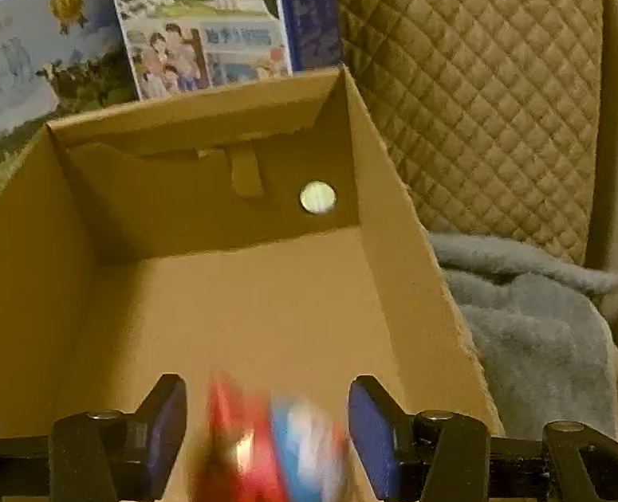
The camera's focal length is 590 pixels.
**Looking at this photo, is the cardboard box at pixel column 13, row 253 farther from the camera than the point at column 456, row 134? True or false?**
False.

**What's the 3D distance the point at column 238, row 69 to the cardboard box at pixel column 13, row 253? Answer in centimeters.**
About 32.1 cm, straight-line.

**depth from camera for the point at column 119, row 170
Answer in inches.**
I'd estimate 16.0 in.

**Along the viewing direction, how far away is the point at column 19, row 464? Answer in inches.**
Maybe 3.2 in.

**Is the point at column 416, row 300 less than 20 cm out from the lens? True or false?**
False.

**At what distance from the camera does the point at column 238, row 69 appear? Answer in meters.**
Roughly 0.561 m from the viewpoint.

